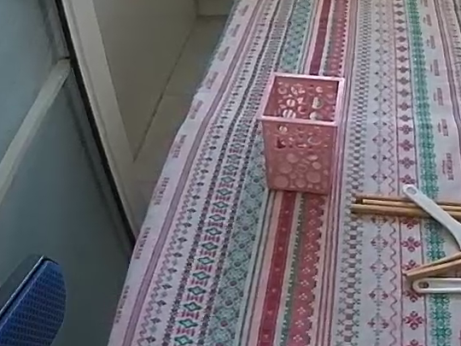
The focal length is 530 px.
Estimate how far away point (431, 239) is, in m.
0.49
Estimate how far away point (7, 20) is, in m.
0.42
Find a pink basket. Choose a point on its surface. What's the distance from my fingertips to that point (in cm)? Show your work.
Where the fingertips would meet: at (284, 244), depth: about 13.1 cm
Pink basket: at (289, 160), depth: about 52.3 cm
Ahead = object depth - fingertip depth = 52.3 - 13.1 = 39.2 cm
Right of the fingertips: about 0.5 cm
Down from the fingertips: about 1.8 cm
Straight-line distance = sqrt(ahead^2 + right^2 + down^2) = sqrt(39.2^2 + 0.5^2 + 1.8^2) = 39.2 cm
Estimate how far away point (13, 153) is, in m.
0.42
